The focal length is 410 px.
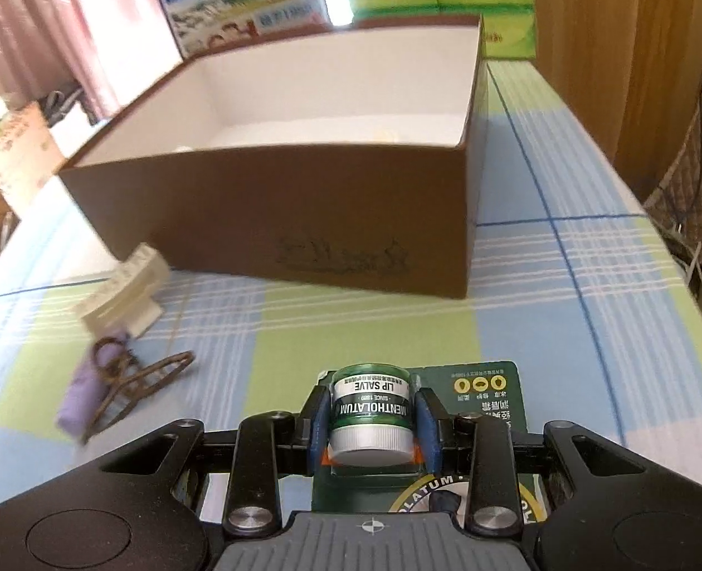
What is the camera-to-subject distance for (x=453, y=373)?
6.30 inches

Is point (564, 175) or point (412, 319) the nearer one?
point (412, 319)

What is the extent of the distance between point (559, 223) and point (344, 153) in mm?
193

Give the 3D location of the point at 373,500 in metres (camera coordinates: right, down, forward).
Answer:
(0.007, 0.076, 0.134)

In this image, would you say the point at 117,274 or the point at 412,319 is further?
the point at 117,274

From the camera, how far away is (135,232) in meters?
0.329

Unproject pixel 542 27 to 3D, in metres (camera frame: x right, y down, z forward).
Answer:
(0.325, -0.452, 0.565)

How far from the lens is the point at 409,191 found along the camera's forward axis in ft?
0.703

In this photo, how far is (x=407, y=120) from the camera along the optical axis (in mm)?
433

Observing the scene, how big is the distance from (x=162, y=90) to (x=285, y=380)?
360mm

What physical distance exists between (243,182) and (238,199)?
18mm

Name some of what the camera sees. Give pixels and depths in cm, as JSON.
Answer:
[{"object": "brown box", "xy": [318, 224], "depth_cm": 25.5}, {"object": "lip salve pack", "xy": [371, 414], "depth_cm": 12.4}, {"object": "desk", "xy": [569, 302], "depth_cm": 25.3}]

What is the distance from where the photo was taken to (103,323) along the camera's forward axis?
293 mm

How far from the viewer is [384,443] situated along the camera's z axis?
117 millimetres

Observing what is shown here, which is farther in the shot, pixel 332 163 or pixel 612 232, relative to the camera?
pixel 612 232

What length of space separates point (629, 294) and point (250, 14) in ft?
1.873

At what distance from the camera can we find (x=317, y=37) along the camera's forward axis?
1.281 ft

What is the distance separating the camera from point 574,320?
24.4 centimetres
